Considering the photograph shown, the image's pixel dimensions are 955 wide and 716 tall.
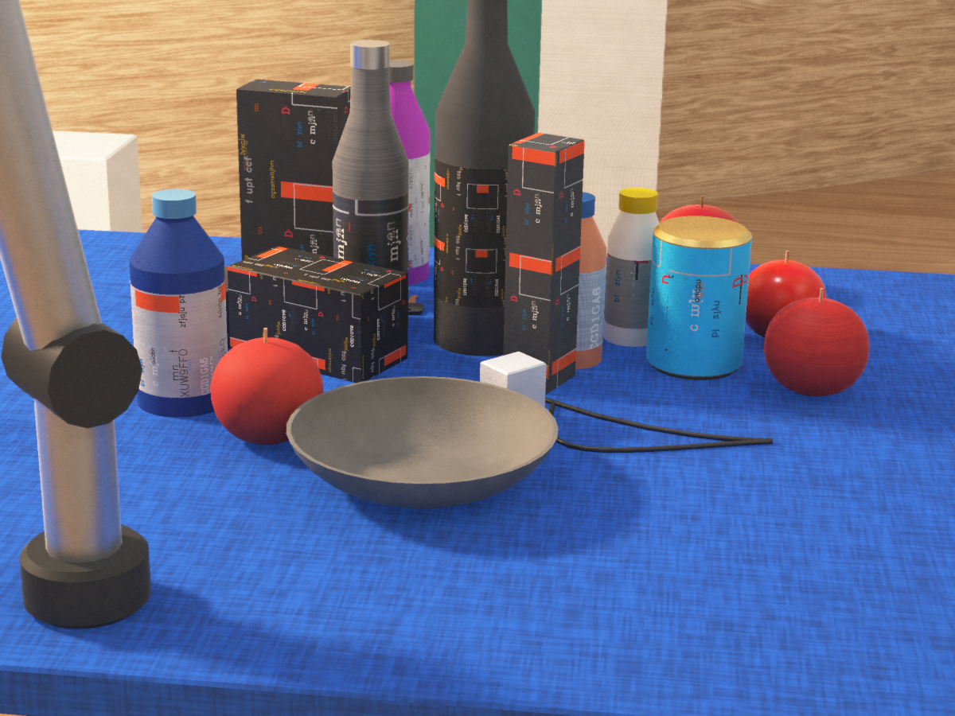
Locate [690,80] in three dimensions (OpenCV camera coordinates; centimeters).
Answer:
(52.6, -68.6, 426.9)

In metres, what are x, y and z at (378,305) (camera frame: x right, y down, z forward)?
(-0.074, -0.039, 1.286)

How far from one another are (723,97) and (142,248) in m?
3.297

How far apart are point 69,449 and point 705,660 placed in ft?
1.173

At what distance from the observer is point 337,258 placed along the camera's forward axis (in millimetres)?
1341

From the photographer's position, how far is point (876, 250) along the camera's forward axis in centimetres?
405.0

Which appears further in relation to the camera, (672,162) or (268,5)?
(672,162)

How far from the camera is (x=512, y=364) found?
1201 mm

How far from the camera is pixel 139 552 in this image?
95.7cm

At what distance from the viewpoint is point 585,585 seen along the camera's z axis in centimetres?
100.1

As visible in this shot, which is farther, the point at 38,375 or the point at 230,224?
the point at 230,224

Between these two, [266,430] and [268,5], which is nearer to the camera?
[266,430]

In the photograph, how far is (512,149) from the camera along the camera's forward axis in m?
1.226

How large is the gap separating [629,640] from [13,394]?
1.776ft

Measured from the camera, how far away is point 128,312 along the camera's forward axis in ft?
4.687

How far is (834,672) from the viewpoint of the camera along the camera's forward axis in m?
0.916

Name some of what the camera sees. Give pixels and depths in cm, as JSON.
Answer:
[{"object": "can", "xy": [698, 297], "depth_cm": 128.0}, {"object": "box", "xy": [543, 251], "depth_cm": 123.9}]

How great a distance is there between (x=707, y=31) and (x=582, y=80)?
1.147 meters
